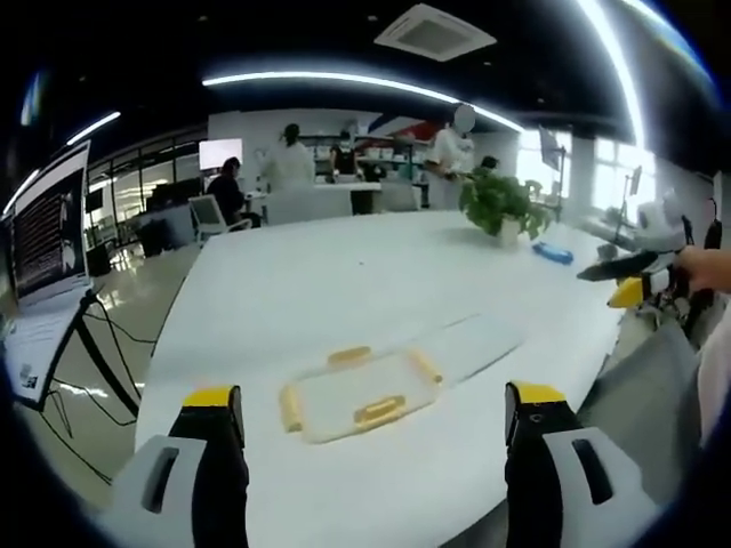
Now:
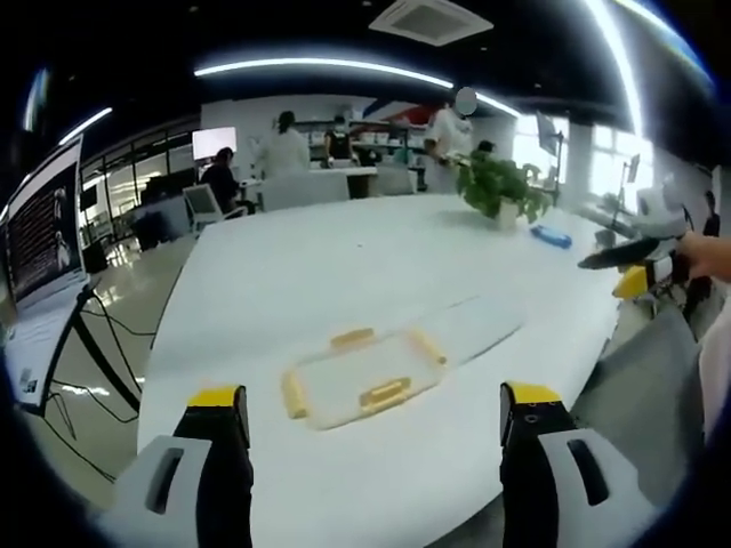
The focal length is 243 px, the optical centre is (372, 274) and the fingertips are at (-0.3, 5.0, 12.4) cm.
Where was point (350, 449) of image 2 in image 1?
[343, 463]
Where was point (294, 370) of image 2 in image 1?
[291, 385]
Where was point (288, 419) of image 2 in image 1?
[283, 432]
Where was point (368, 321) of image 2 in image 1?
[366, 339]
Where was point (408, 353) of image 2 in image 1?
[404, 371]
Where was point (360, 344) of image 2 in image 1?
[357, 361]
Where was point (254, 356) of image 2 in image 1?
[254, 368]
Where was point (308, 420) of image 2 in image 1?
[304, 434]
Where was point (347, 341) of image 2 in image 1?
[344, 359]
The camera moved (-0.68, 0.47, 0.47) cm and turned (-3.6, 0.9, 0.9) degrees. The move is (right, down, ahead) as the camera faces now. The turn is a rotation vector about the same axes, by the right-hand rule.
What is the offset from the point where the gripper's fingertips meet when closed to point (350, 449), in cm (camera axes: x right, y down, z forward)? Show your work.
Match in image 1: (343, 463)
Lens distortion: too large to triangulate
Depth ≈ 19.6 cm
Right of the camera ≈ -2.3 cm
Down from the camera ≈ 17.6 cm
From the fingertips = (right, down, depth) - fingertips = (-2.3, 17.6, 19.6) - (-0.3, 5.0, 12.4) = (-2.0, 12.6, 7.2) cm
Between the fingers? no
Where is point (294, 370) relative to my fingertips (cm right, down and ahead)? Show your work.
Match in image 1: (291, 385)
Lens distortion: too large to triangulate
Depth ≈ 28.7 cm
Right of the camera ≈ -10.3 cm
Down from the camera ≈ 12.6 cm
From the fingertips = (right, down, depth) - fingertips = (-10.3, 12.6, 28.7) - (-0.3, 5.0, 12.4) = (-10.0, 7.6, 16.3) cm
Between the fingers? no
